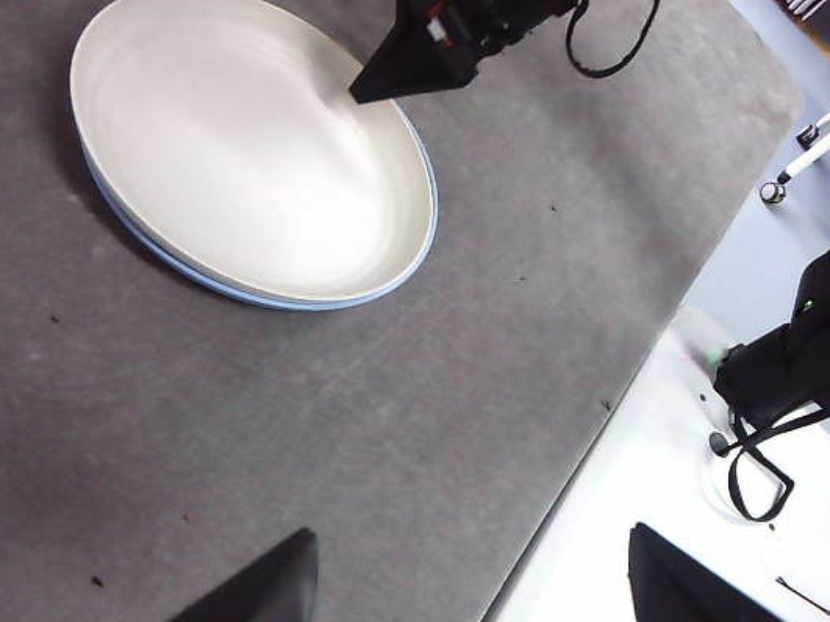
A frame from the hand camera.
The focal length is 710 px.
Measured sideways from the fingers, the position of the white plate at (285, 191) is 4 inches left.
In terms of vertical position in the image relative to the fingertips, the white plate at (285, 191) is further up.
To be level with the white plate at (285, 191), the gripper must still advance 13 inches.
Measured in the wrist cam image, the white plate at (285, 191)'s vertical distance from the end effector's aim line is 1 inch up.
